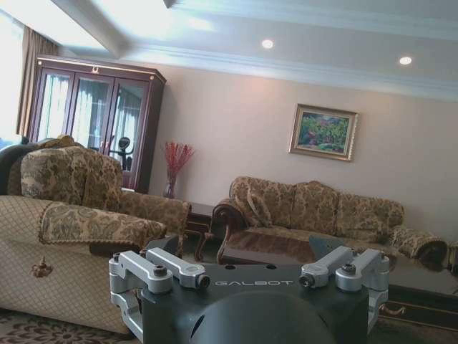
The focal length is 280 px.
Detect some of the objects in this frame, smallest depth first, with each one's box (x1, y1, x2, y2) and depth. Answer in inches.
- brown floral sofa: [0, 137, 190, 333], 57.0 in
- patterned throw pillow: [247, 188, 273, 227], 115.3 in
- patterned throw pillow: [234, 194, 262, 227], 115.5 in
- brown floral sofa: [213, 177, 447, 264], 116.0 in
- dark wooden side table: [185, 203, 213, 262], 116.5 in
- dark wooden glass cabinet: [30, 55, 166, 193], 136.2 in
- brown curtain: [16, 27, 58, 137], 138.7 in
- glass vase: [162, 178, 175, 199], 142.7 in
- framed landscape painting: [289, 104, 358, 161], 144.0 in
- red dried flower: [163, 141, 195, 180], 145.0 in

